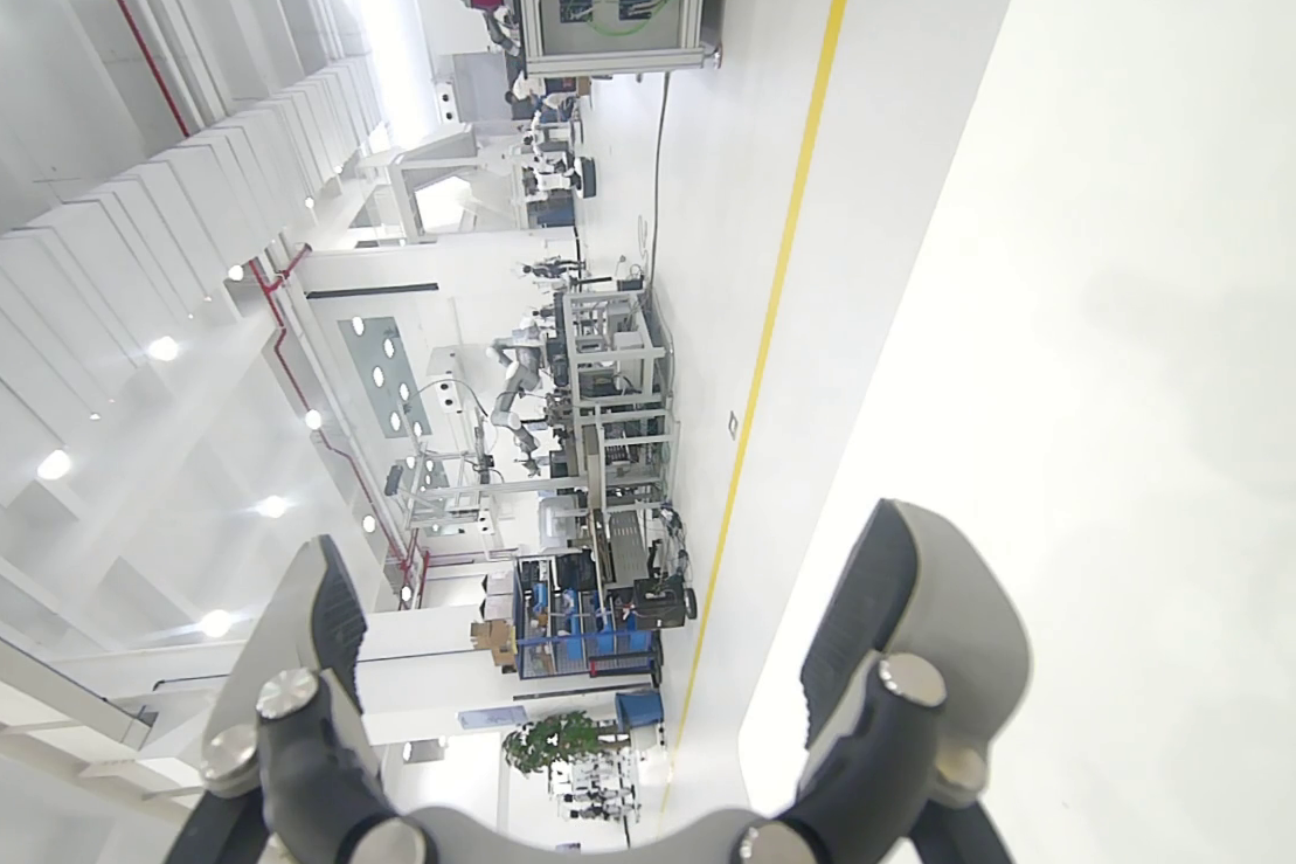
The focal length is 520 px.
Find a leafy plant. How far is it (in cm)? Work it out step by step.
Position in the image: (566, 735)
Edge pixels: (505, 757), (598, 725)
Apparent size = √((598 - 505)² + (757 - 725)²) = 98 px
True size ≈ 113.5 cm
Depth = focal length · true size / apparent size = 520 · 113.5 / 98 = 602.2 cm
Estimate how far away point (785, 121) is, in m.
1.958
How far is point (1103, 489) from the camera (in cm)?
22.6
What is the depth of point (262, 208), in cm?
404.8
